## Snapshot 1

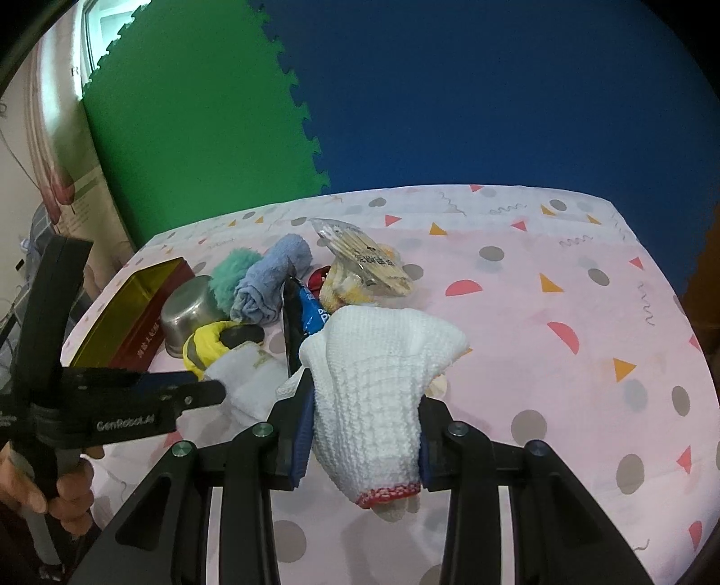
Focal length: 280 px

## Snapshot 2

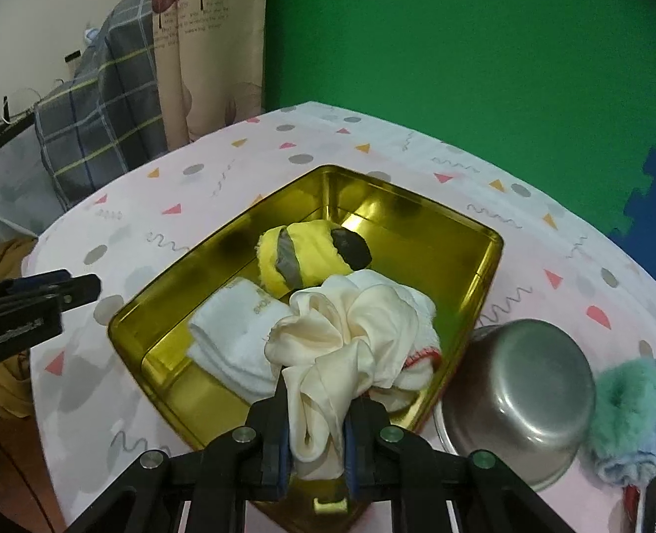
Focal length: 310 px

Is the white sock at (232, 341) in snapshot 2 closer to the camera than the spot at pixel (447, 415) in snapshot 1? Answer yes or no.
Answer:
No
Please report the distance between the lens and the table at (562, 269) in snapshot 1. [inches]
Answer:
9.8 inches
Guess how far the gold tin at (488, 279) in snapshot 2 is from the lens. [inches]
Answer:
7.0 inches
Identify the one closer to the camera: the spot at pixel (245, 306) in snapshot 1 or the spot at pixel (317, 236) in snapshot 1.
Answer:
The spot at pixel (245, 306) in snapshot 1
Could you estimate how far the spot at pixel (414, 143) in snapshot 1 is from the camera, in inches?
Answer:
16.2 inches
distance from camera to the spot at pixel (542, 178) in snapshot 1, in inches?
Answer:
14.7 inches
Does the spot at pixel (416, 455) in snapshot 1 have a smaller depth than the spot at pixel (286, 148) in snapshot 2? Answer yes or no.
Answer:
Yes
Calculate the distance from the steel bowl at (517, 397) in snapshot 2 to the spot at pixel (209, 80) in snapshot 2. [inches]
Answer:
25.4 inches
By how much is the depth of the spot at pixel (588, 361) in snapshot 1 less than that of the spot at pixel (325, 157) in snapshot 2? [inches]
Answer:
8.7 inches
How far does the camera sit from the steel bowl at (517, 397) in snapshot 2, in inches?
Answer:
5.1 inches
